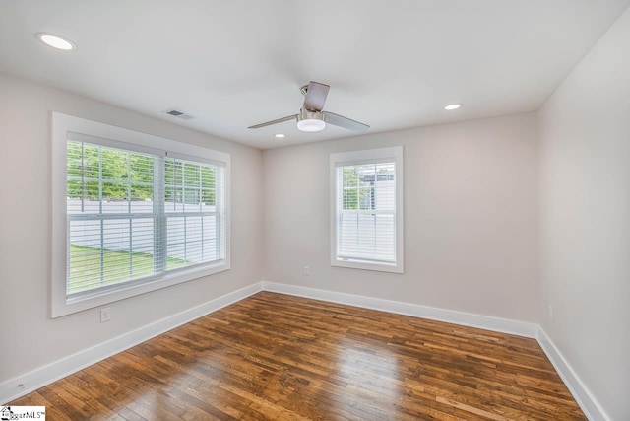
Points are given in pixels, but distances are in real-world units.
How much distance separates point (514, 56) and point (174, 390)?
3432 millimetres

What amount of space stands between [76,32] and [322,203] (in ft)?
10.3

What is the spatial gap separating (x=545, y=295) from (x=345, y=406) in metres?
2.25

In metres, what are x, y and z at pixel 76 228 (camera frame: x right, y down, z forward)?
(-2.12, 0.16, 2.43)

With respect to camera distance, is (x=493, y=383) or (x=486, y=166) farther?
(x=486, y=166)

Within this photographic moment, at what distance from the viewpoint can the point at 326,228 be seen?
4.15 metres

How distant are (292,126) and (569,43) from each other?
2478mm

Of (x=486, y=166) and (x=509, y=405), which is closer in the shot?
(x=509, y=405)

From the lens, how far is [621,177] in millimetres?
1501

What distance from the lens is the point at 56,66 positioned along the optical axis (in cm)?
195

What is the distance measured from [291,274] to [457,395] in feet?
9.31

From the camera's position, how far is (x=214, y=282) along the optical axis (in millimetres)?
3812

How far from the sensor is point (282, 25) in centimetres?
153

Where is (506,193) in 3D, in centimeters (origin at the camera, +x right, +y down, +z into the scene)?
(213, -19, 304)

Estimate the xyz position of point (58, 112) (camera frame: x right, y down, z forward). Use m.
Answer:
(-2.15, -0.82, 2.30)

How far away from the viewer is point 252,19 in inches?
58.3

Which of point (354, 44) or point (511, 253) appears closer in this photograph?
point (354, 44)

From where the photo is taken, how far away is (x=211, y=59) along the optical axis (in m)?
1.89

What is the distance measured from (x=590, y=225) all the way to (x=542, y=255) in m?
1.10

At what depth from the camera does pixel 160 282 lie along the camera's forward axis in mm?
3109

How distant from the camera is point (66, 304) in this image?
7.67 feet

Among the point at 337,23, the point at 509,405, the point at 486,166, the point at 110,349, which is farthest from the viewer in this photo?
the point at 486,166

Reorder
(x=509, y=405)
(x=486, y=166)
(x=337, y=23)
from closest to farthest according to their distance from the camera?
(x=337, y=23) → (x=509, y=405) → (x=486, y=166)
